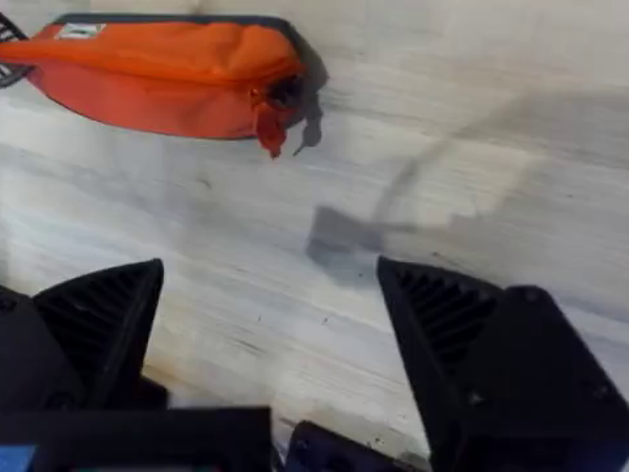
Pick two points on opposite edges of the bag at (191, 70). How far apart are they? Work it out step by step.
Real size ~ 18.3 cm
Endpoints: (31, 39), (301, 92)
Size in the image = sqrt((301 - 31)**2 + (92 - 39)**2) = 275 px
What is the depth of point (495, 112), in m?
0.301
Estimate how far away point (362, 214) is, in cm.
34.4
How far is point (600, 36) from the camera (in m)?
0.274
